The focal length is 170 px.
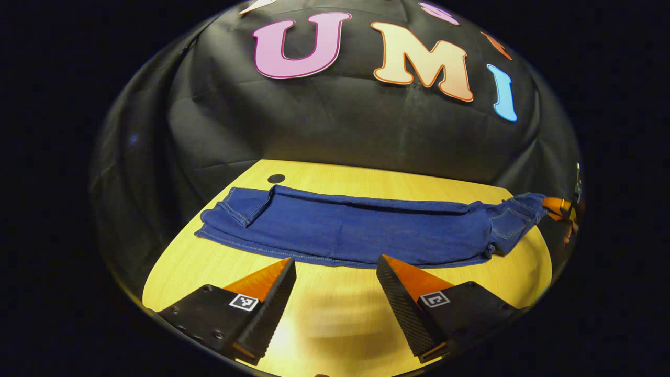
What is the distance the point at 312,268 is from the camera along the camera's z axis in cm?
24.6

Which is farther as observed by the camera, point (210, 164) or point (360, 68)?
point (210, 164)

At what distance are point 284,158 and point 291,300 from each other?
1.721 feet

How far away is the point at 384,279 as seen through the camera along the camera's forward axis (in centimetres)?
11.7

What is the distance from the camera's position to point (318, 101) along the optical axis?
0.419 m

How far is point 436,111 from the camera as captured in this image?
380 mm

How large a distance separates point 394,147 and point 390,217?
0.278 meters

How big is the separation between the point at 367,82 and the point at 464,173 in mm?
512

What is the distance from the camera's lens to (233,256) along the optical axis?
0.248 metres

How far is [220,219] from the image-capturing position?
0.313 m

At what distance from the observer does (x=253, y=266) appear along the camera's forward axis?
0.237 metres

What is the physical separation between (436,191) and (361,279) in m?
0.408

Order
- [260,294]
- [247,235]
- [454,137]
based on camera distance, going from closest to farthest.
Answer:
[260,294], [247,235], [454,137]

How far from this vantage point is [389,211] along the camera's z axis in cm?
36.7

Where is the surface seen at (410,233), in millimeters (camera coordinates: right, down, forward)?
(158, 98, 313)

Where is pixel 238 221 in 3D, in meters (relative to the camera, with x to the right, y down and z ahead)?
(-0.210, 0.073, 0.318)

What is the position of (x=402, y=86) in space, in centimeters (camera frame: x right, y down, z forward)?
(18.9, -33.1, 34.7)

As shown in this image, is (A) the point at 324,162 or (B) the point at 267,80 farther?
(A) the point at 324,162

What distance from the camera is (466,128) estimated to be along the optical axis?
389 millimetres

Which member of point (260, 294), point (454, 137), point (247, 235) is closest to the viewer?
point (260, 294)

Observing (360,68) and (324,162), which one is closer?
(360,68)

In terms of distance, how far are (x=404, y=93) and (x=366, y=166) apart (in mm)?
307

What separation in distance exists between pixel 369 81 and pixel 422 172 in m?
0.395
